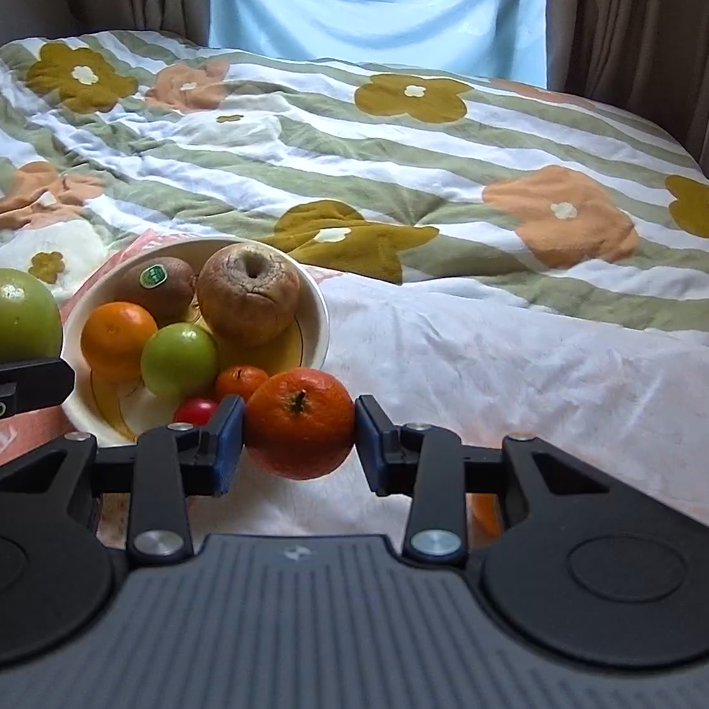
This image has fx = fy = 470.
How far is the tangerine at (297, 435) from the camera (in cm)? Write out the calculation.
Real size ≈ 3.3 cm
Opposite edges: (295, 478), (302, 368)
Size in the image = √((302 − 295)² + (478 − 368)²) = 110 px
Distance = focal length × real size / size in the image = 470 × 3.3 / 110 = 14.1 cm
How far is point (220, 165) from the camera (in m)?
0.89
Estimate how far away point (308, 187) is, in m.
0.82
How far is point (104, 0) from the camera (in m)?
1.30
